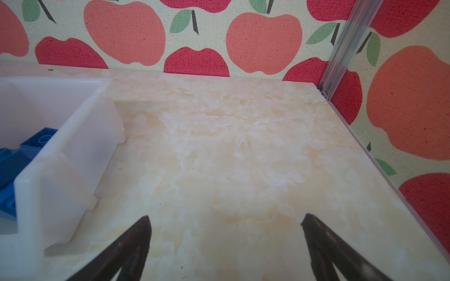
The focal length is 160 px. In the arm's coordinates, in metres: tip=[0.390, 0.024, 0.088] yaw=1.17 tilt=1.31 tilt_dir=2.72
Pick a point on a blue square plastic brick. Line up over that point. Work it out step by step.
Blue square plastic brick: at (41, 136)
Where the gripper would land: (219, 259)
Gap right in the image ≈ -0.232 m
Gap up in the image ≈ 0.114 m
Image right, in the arm's axes = (cos(yaw), sin(yaw)) = (cos(1.17), sin(1.17)) = (0.390, 0.921)
Image up, in the arm's axes = (-sin(yaw), cos(yaw)) = (-0.921, 0.390)
Move = gap right × image right + gap up × image up = -0.232 × (0.390, 0.921) + 0.114 × (-0.921, 0.390) = (-0.195, -0.169) m
Goal = tip + move = (0.390, 0.024) + (-0.195, -0.169) = (0.195, -0.145) m
Length of the move = √((-0.195)² + (-0.169)²) = 0.258 m
Lined up before moving (within 0.02 m)? 0.258 ≥ 0.02, so no
